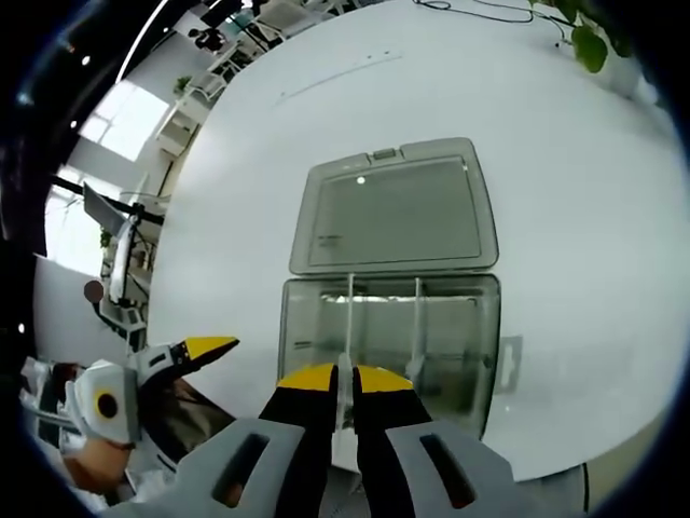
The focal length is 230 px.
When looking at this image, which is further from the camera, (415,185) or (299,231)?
(299,231)

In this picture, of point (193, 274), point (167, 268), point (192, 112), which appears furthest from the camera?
point (192, 112)

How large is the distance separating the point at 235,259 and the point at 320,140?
0.205 meters

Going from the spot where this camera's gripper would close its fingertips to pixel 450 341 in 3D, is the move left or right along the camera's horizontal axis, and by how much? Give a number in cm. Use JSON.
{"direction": "right", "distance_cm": 7.7}

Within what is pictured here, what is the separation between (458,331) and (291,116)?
15.91 inches

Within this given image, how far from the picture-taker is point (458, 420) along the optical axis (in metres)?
0.137

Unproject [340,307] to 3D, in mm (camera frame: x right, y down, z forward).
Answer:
(-5, 40, 209)

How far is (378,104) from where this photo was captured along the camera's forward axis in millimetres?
249

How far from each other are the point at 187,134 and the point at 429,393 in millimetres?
5067

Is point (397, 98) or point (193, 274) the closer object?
point (397, 98)

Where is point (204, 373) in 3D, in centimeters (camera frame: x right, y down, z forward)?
(-23.6, 18.3, 29.4)

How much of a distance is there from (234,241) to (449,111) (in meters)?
0.339

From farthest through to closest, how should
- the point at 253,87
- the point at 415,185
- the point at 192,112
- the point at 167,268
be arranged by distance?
the point at 192,112 > the point at 253,87 > the point at 167,268 > the point at 415,185

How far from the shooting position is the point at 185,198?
484 millimetres

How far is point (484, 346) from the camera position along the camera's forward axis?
0.144m

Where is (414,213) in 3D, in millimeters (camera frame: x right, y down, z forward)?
(54, -40, 172)

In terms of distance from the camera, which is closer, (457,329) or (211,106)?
(457,329)

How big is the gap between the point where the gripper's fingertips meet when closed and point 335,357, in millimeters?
79

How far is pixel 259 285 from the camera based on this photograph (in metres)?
0.267

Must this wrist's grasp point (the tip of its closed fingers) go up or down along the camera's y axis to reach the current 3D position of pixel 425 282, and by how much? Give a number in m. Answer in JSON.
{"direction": "up", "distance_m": 0.049}

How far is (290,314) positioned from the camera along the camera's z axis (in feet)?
0.604

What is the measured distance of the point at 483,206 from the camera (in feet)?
0.460

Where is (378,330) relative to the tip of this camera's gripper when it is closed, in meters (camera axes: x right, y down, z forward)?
(0.024, -0.005, 0.062)

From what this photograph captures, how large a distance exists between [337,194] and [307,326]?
0.416 feet

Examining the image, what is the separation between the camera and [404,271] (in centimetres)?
14.8

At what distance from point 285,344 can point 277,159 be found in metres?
0.271

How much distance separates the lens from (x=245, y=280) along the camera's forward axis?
0.282 m
